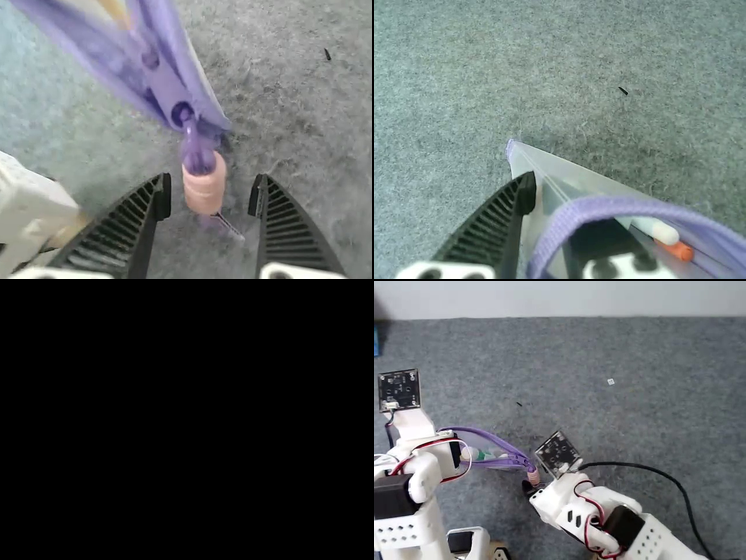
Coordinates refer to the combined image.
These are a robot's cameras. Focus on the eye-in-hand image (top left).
The spot at (x=100, y=120) is it farther from camera than the spot at (x=251, y=169)? (yes/no)
Yes.
How far off is the spot at (x=70, y=114) from whoever took this picture?
Close to 30.4 centimeters.
Find which of the spot at (x=370, y=237) and the spot at (x=113, y=247) lies farther from the camera.
The spot at (x=370, y=237), by depth.
What's the depth to the spot at (x=125, y=138)?
Roughly 28.2 centimeters.
The spot at (x=100, y=120) from the spot at (x=113, y=247), distance?
Just about 21.9 centimeters.
how far is it the spot at (x=125, y=138) to the spot at (x=251, y=169)
Estimated: 12.2 centimeters.
From this vantage point, how far off is the spot at (x=237, y=171)?
24.9 centimeters from the camera.
